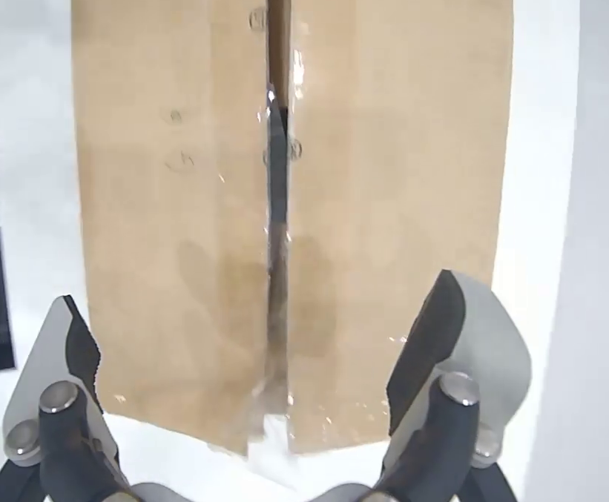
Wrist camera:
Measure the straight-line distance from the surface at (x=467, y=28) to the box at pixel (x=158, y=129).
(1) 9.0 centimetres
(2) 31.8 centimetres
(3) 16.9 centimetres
3
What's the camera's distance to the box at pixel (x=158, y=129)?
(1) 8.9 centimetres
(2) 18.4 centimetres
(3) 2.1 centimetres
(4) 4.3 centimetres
2
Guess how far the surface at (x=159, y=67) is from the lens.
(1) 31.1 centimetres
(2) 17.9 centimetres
2
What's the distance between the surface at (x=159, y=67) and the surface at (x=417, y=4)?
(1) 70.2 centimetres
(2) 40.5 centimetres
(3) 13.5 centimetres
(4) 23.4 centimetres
3
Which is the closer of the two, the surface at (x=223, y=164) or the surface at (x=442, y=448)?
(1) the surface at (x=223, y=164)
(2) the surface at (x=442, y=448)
2
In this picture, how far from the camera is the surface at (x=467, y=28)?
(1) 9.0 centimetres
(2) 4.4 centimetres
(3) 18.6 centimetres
3
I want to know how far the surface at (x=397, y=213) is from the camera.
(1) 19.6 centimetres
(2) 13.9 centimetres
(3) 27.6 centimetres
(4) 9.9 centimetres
1
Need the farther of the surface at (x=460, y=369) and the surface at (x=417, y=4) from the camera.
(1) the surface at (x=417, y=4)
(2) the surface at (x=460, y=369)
1
